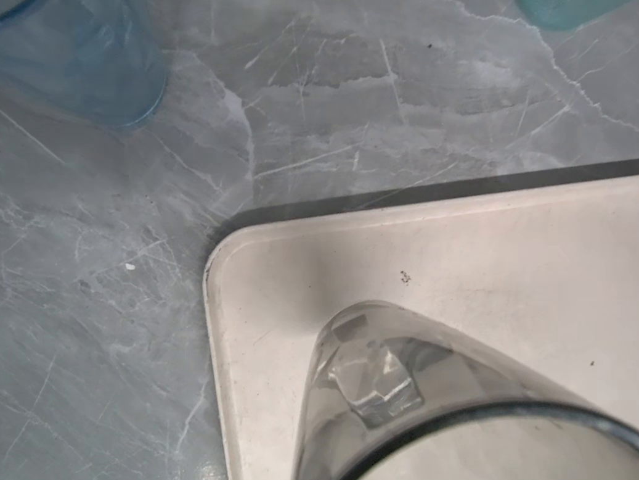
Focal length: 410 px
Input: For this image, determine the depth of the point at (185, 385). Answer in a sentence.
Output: In this image, the depth of the point at (185, 385) is roughly 258 millimeters.
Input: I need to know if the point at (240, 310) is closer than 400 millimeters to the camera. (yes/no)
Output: yes
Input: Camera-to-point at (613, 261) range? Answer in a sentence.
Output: The camera's distance to the point at (613, 261) comes out to 287 millimeters.
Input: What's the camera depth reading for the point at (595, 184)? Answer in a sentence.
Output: Seen from the camera, the point at (595, 184) lies at a depth of 279 millimeters.
